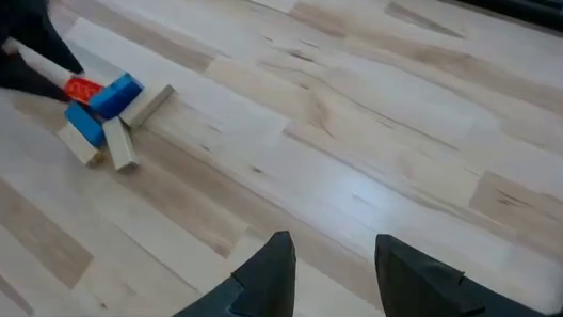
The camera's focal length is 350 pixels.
The breadth of the blue block at pixel column 110, row 101 is about 3.3 cm.
The depth at the blue block at pixel column 110, row 101 is 44.9 cm.
As the crow flies, the blue block at pixel column 110, row 101 to the orange block at pixel column 81, row 89 is 6.8 cm.
Based on the photo, the length of the blue block at pixel column 110, row 101 is estimated at 6.5 cm.
